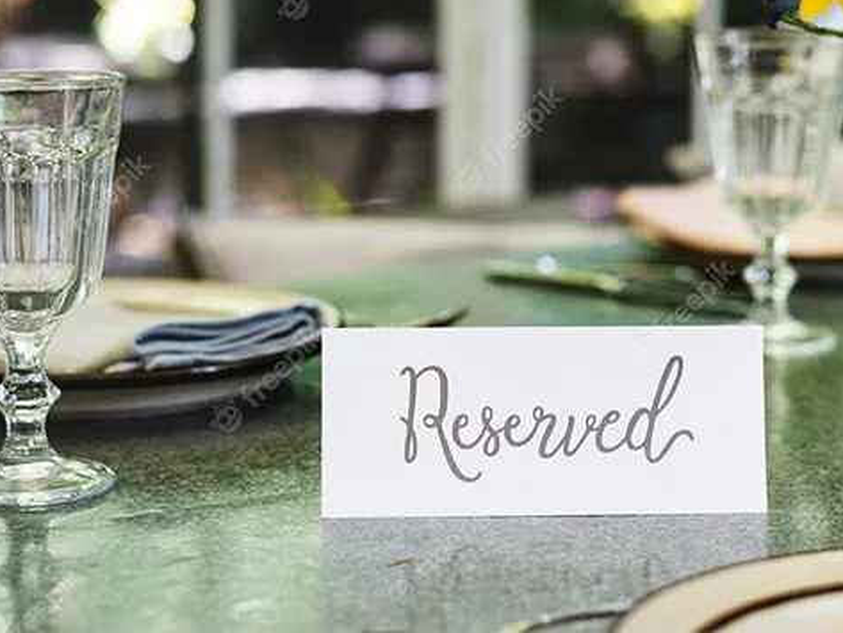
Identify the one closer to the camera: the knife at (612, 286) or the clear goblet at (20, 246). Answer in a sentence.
It's the clear goblet.
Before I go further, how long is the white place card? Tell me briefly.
Approximately 161 mm.
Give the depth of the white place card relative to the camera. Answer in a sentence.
The white place card sits about 1006 mm away.
